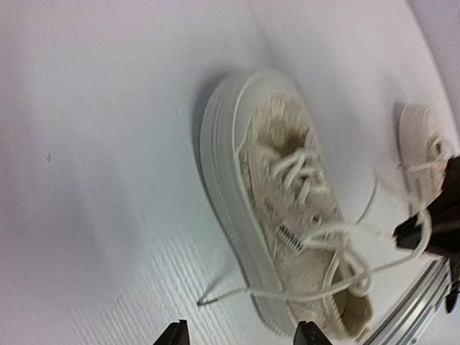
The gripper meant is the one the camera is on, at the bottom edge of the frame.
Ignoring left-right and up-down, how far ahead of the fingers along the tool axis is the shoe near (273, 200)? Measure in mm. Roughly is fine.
112 millimeters.
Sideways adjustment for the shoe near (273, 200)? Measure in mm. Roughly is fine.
Right by 19 millimeters.
